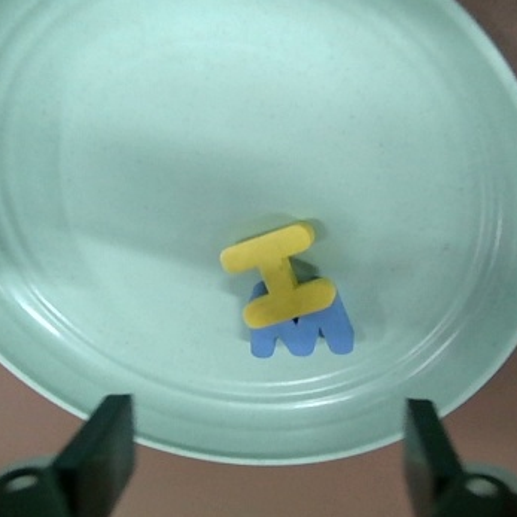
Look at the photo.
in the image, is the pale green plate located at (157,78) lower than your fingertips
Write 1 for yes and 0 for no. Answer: 0
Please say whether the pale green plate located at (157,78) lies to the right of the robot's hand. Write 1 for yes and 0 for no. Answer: 0
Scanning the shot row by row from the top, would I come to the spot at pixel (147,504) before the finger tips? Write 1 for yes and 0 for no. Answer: 0
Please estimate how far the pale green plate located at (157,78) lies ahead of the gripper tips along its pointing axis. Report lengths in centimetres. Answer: Approx. 1.9cm
